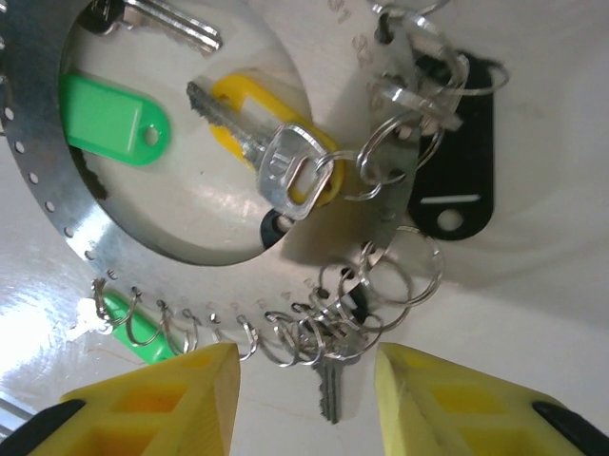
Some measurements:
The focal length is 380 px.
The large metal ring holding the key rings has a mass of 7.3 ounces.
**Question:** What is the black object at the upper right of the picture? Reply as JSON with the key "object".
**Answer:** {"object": "key tag"}

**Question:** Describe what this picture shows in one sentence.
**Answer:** A metal ring with holes along its edge holds small wire rings, with keys and coloured plastic tags on and around it, above a pair of yellow gripper fingers.

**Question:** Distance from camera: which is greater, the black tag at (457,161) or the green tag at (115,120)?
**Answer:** The green tag

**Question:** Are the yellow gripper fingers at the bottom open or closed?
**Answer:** Open

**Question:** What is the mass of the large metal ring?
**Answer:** 7.3 ounces

